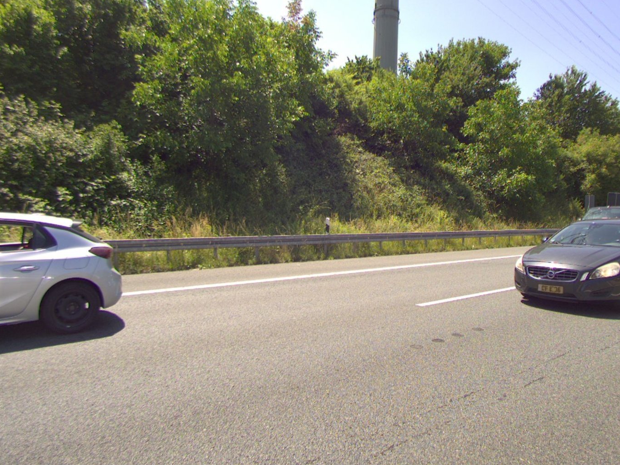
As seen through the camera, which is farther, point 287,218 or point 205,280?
point 287,218

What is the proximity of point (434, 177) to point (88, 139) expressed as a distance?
20.1 meters

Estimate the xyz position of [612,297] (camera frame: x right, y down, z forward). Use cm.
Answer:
(458, 95, 658)

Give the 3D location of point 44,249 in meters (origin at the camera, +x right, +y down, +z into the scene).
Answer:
(-3.16, 0.19, 5.68)

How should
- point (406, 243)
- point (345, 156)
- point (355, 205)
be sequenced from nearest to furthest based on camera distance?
point (406, 243), point (355, 205), point (345, 156)

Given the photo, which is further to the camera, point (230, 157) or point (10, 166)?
point (230, 157)

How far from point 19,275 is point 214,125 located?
48.9ft

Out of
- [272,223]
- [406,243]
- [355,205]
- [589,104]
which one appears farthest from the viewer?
[589,104]

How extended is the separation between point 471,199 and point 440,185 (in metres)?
2.27

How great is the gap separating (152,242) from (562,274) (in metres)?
9.68

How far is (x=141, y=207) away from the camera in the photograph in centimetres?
1531

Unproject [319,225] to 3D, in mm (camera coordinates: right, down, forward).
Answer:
(372, -240, 16883)

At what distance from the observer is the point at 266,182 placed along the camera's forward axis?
20.3 m

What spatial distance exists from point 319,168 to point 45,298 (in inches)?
728

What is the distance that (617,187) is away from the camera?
37406 mm

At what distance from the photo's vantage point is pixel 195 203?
17.6 metres

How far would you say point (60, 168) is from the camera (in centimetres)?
1416

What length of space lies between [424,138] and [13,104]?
20.6 m

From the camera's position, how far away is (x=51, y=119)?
16.5 meters

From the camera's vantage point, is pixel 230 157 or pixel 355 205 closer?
pixel 230 157

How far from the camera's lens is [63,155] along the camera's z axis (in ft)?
47.2

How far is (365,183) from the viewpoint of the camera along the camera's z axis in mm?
22769

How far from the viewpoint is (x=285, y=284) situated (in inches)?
379
